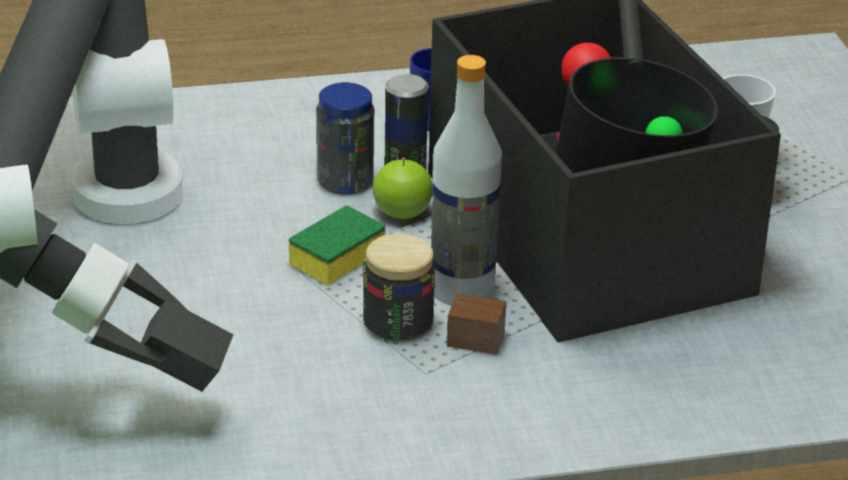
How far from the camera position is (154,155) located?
257.8cm

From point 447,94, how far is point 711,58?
537 mm

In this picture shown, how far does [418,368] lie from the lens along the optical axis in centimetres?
235.1

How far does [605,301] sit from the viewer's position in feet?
7.846

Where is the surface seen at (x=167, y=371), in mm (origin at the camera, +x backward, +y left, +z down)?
(-2224, 268, 137)

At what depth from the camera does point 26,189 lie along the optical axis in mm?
2158

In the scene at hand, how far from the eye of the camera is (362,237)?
2493 mm

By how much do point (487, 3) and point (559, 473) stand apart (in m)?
2.792

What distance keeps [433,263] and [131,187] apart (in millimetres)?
422

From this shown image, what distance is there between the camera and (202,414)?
2.278 m

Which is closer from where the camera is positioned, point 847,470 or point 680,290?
point 680,290

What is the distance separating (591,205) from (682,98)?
234 millimetres

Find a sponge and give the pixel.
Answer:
[334,244]

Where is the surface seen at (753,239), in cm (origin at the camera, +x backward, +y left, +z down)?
(-243.0, -37.6, -0.1)

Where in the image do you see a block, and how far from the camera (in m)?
[187,344], 2.202 m

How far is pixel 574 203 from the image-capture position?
2295 millimetres

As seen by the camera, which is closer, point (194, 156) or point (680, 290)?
point (680, 290)

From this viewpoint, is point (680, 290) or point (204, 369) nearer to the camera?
point (204, 369)

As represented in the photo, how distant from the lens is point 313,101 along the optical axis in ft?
9.271
